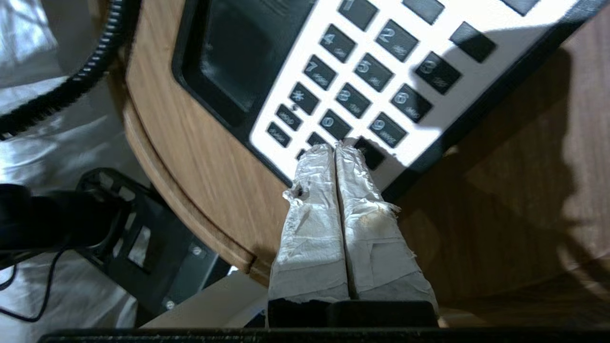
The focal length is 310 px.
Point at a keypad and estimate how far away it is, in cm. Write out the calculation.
Location: (373, 73)
Edges: (360, 61), (386, 83)
Span in the image = sqrt((386 - 360)^2 + (83 - 61)^2) = 34 px
Physical span ≈ 1.4 cm
Distance = focal length * physical span / span in the image = 310 * 1.4 / 34 = 12.8 cm
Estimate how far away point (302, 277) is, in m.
0.072
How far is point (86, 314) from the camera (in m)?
0.675
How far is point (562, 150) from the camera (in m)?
0.136
